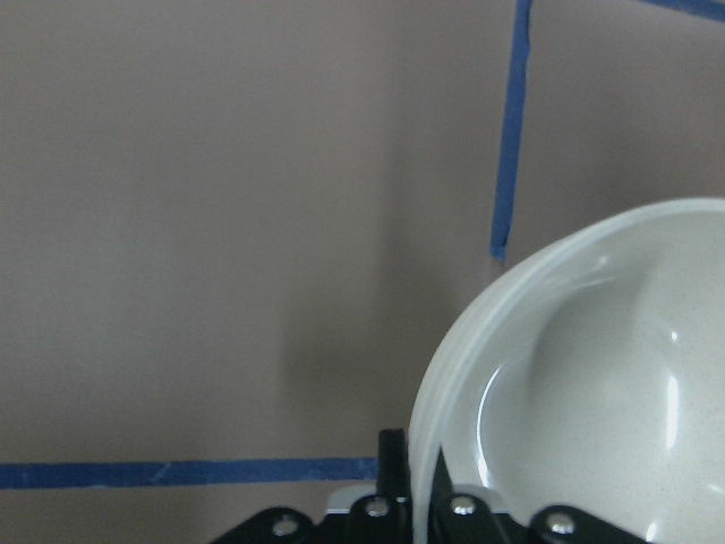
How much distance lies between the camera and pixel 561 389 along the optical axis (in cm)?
19.4

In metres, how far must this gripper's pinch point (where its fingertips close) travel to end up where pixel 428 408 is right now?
0.018

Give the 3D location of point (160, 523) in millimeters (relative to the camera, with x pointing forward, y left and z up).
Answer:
(210, 82, -100)

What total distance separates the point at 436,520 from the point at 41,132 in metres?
0.191

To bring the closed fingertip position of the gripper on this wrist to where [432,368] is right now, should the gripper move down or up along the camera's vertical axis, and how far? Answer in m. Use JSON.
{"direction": "up", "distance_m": 0.024}

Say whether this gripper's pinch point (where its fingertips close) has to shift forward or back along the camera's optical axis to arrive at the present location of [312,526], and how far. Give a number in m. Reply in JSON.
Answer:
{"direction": "back", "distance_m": 0.052}

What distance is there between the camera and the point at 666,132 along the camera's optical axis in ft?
0.867

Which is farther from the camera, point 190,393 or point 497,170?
point 497,170

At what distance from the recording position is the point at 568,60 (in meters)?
0.249

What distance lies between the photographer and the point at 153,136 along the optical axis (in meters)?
0.205

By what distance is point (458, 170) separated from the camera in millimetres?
237

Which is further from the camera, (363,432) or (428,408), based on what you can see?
(363,432)

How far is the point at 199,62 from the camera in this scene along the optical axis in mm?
208

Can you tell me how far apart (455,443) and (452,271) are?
7.9 centimetres

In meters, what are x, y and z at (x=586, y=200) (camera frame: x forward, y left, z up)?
(0.254, -0.107, 0.036)

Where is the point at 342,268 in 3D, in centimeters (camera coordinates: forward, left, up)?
(22.5, 1.0, 0.3)

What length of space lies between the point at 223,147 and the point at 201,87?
25mm

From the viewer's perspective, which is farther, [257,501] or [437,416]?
[257,501]

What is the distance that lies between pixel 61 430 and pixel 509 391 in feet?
0.557

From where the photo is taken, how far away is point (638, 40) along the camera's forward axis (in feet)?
0.847

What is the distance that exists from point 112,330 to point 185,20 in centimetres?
12.4

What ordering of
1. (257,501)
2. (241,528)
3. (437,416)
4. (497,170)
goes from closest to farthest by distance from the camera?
(241,528), (437,416), (257,501), (497,170)

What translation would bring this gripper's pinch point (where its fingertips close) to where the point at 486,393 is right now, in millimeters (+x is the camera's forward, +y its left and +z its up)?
(33, -32, 13)

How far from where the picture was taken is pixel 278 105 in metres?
0.216

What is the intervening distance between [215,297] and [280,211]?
4.4 cm

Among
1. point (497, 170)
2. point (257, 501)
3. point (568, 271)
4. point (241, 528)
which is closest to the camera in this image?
point (241, 528)

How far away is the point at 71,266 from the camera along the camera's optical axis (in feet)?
0.653
